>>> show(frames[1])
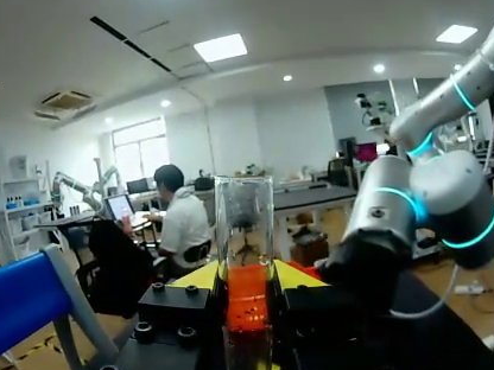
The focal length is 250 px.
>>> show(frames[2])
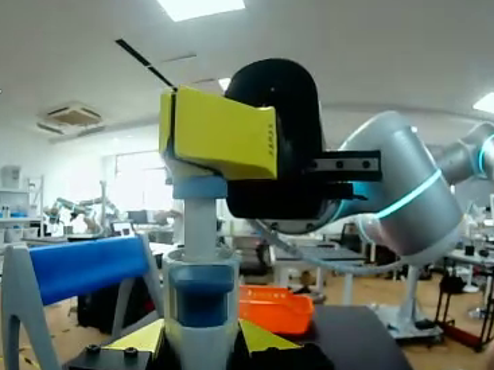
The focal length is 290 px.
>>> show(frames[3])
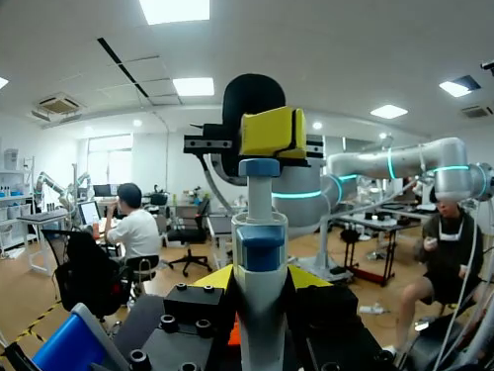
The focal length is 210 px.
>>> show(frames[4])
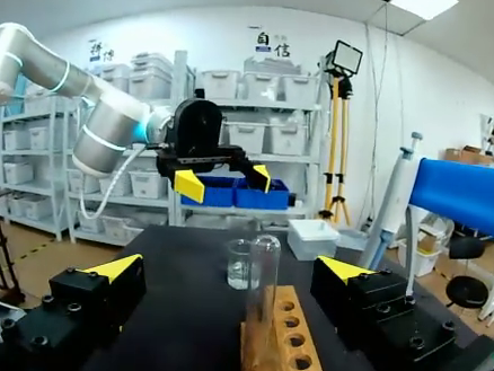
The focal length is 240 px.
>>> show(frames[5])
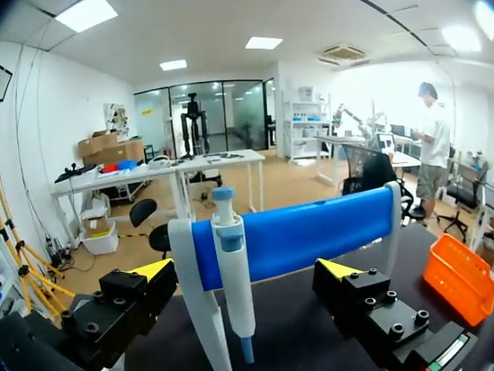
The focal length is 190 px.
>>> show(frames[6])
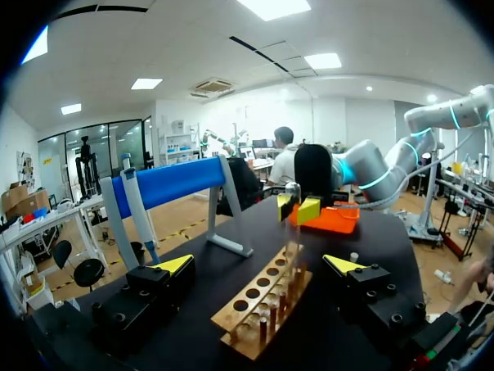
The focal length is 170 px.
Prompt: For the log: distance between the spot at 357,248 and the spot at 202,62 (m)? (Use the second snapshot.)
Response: 3.86 metres

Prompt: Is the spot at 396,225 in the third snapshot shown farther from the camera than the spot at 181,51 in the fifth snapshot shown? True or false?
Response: false

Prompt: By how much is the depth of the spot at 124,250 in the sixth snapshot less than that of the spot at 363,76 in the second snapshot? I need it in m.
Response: 2.82 metres

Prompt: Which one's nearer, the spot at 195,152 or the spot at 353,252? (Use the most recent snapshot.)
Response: the spot at 353,252

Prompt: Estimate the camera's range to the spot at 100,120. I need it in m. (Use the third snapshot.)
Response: 3.48 metres

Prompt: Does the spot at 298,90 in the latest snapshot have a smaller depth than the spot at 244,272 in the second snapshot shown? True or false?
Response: false

